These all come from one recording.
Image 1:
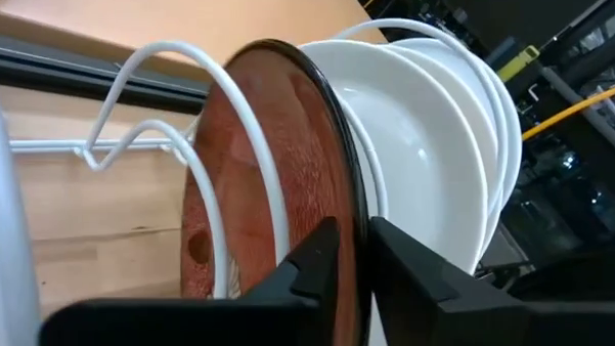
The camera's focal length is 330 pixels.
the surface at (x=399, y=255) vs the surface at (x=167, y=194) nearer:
the surface at (x=399, y=255)
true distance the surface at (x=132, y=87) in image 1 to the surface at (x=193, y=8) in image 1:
25.3 centimeters
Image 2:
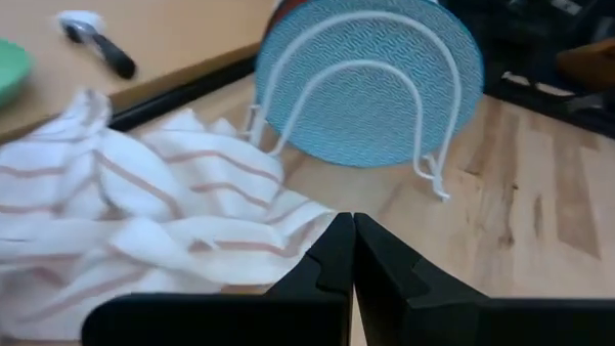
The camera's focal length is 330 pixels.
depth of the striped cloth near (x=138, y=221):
27.2 centimeters
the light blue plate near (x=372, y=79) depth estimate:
31.9 centimeters
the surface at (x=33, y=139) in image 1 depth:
26.1 centimeters
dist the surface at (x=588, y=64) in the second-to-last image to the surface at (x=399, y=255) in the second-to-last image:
83.7 centimeters
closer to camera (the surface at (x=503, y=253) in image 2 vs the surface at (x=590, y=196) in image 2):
the surface at (x=503, y=253) in image 2
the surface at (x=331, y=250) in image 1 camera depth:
7.8 centimeters
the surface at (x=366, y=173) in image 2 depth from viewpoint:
42.1 centimeters
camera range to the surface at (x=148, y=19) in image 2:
76.2 centimeters
